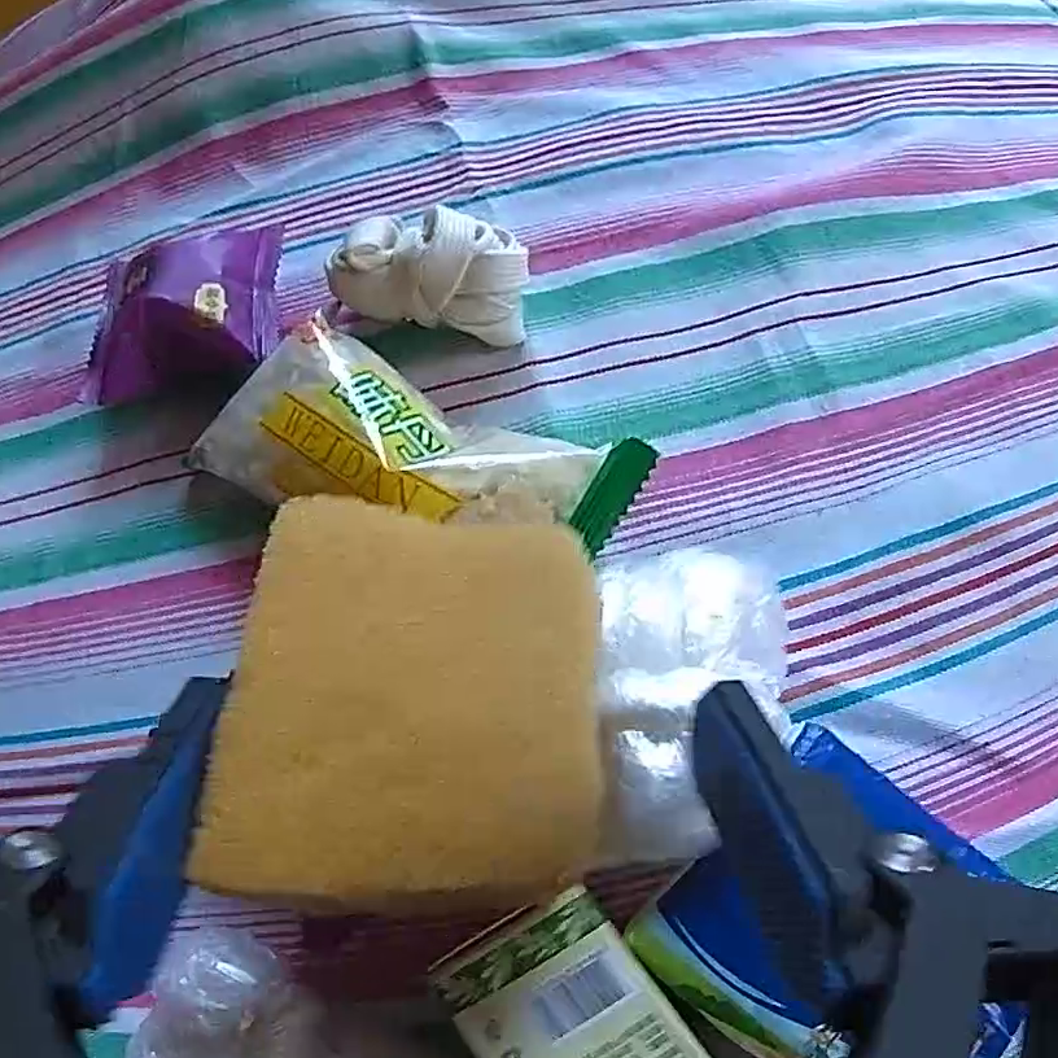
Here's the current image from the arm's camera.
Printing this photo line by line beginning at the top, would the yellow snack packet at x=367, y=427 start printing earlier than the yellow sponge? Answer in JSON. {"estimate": "yes"}
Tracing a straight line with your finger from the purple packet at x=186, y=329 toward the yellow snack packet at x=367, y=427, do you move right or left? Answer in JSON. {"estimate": "right"}
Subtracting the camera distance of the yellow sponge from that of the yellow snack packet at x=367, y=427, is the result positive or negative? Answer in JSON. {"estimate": "positive"}
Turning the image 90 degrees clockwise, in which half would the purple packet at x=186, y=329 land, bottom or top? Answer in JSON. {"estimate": "top"}
